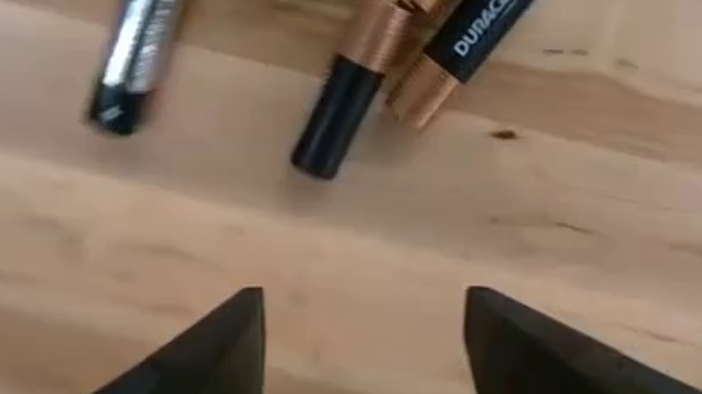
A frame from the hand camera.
From the viewpoint of this photo, the smooth silvery cylindrical battery at [141, 43] is 13.9cm away.
The side offset from the fingertips to the smooth silvery cylindrical battery at [141, 43] works out to 5.6cm left.
